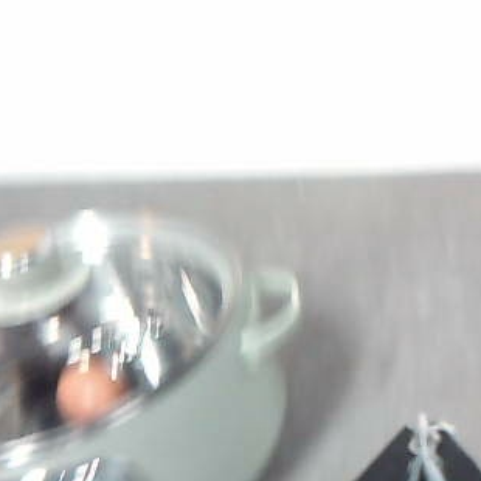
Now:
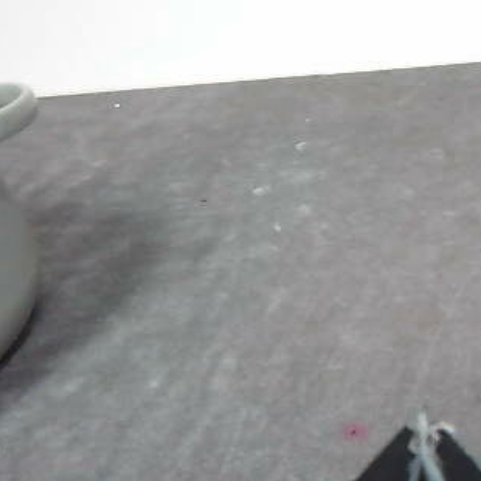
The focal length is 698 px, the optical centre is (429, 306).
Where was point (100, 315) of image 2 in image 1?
[322, 420]
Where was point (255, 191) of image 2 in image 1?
[420, 303]
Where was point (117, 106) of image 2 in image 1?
[300, 189]
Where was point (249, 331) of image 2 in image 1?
hidden
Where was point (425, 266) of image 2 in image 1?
out of view
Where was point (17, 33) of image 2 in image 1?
[224, 125]
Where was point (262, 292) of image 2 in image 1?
[435, 411]
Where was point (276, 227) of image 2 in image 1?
[440, 344]
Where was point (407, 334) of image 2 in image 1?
out of view
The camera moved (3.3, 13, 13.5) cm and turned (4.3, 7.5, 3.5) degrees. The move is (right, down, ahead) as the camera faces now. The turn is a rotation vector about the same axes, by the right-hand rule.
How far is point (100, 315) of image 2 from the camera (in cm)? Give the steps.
In image 1: (322, 420)
Lens distortion: small
Corrected for the turn = (322, 420) rotated by (-4.3, -7.5, -3.5) degrees = (233, 488)
Parallax in y = 488 - 315 = 173 px
Pixels from centre = 488 - 306 = 182 px
Depth = (focal length · move down - pixels from centre · move ahead) / parallax = (698 · 13 - 182 · 13.5) / 173 = (9074 - 2457) / 173 = 6617 / 173 = 38.2 cm
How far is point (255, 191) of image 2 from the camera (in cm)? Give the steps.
In image 1: (420, 303)
Lens distortion: small
Corrected for the turn = (420, 303) rotated by (-4.3, -7.5, -3.5) degrees = (329, 359)
Parallax in y = 359 - 191 = 168 px
Pixels from centre = 359 - 306 = 53 px
Depth = (focal length · move down - pixels from centre · move ahead) / parallax = (698 · 13 - 53 · 13.5) / 168 = (9074 - 715.5) / 168 = 8358.5 / 168 = 49.8 cm
